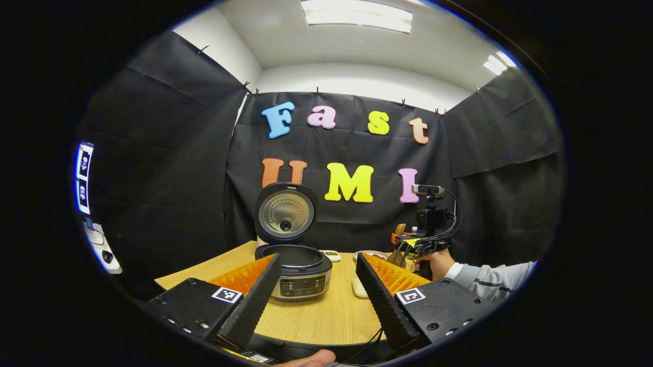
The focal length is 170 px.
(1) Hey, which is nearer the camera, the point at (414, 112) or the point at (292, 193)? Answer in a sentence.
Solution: Between the point at (414, 112) and the point at (292, 193), the one that comes first in depth is the point at (292, 193).
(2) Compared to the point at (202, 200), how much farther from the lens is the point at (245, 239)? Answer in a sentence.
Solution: Along the viewing axis, the point at (245, 239) lies beyond the point at (202, 200) by 17.5 cm.
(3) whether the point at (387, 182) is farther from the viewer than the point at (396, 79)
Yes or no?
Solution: No
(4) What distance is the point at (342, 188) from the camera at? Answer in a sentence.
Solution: In this image, the depth of the point at (342, 188) is roughly 113.0 cm.
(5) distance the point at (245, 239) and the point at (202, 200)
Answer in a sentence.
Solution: Between the point at (245, 239) and the point at (202, 200), the distance is 44.4 cm.
